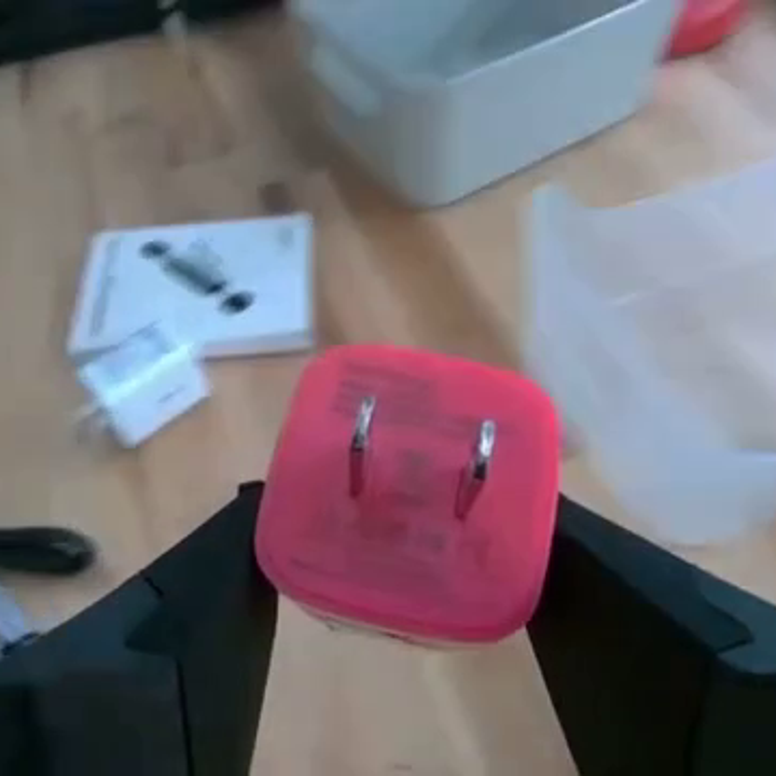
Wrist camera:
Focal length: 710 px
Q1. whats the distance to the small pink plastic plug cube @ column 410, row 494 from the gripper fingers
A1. 3.0 cm.

